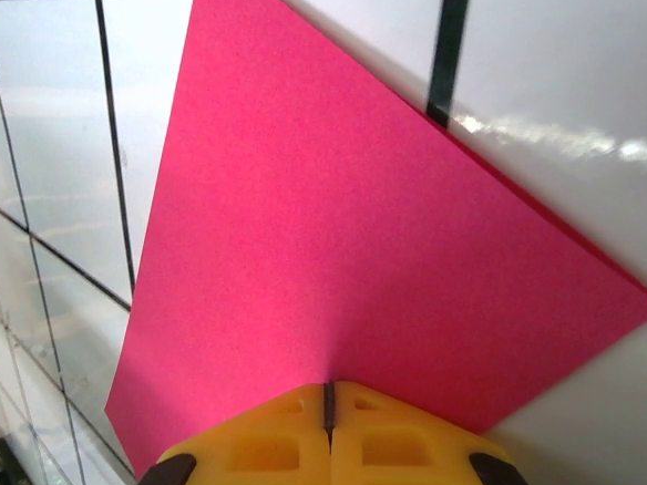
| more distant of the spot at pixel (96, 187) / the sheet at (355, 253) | the spot at pixel (96, 187) |
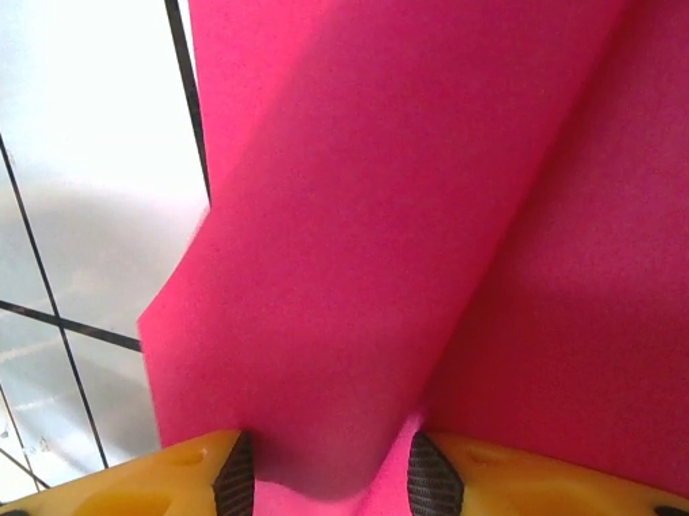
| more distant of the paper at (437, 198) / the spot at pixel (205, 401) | the spot at pixel (205, 401) |
